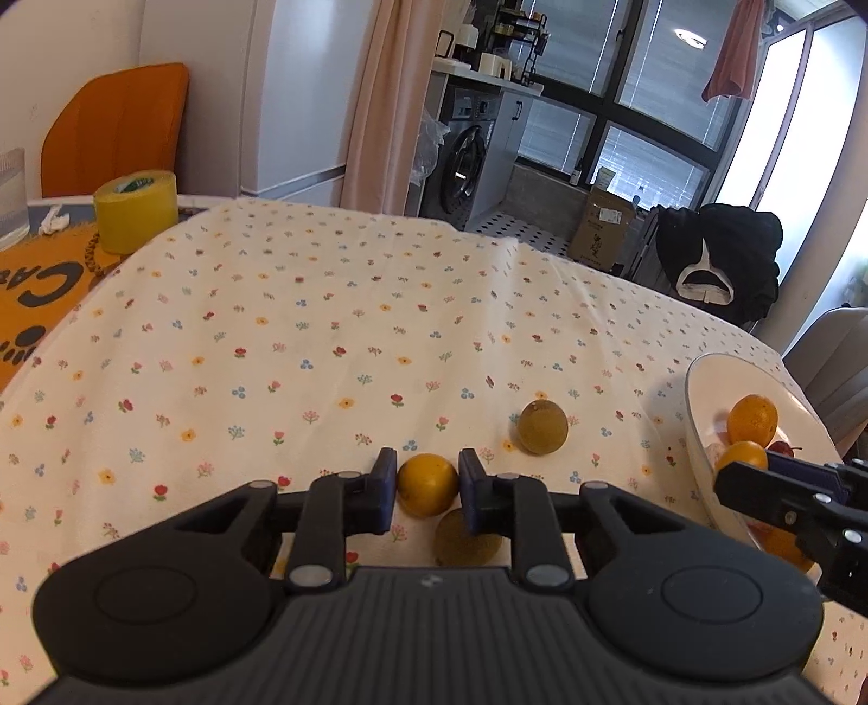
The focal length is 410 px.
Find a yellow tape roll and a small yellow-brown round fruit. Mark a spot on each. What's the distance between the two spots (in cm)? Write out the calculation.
Yellow tape roll: pixel (136, 206), depth ≈ 24.2 cm
Small yellow-brown round fruit: pixel (426, 478), depth ≈ 13.7 cm
Gap in the image plane ≈ 28.5 cm
Depth gap = 24.2 − 13.7 = 10.5 cm
Straight-line distance = √(gap in the image plane² + depth gap²) = √(28.5² + 10.5²) = 30.4 cm
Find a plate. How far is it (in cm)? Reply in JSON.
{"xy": [719, 380], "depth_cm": 24.2}
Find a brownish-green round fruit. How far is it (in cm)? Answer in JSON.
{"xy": [456, 549], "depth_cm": 13.4}
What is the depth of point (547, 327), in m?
0.288
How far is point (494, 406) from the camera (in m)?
0.211
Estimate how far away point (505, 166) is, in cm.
223.7
